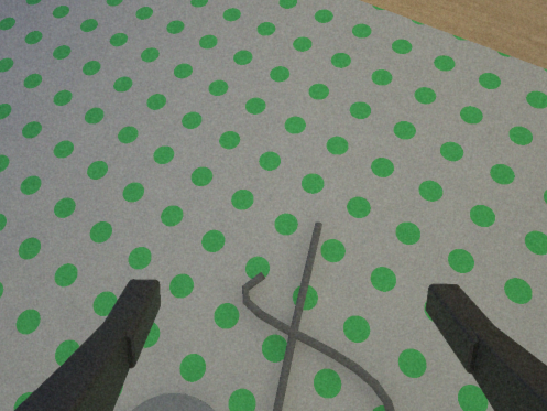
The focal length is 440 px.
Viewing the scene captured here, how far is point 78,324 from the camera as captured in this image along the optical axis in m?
0.353

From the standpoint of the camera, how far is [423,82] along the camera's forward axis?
0.431 meters

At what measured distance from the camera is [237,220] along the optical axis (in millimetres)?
383

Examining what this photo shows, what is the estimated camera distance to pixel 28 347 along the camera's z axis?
348mm

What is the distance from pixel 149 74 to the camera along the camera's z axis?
0.455 metres

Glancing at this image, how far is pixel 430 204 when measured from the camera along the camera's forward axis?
0.379 meters

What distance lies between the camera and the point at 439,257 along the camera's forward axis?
36.1cm

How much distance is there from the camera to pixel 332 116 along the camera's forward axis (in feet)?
1.381

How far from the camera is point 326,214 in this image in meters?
0.381
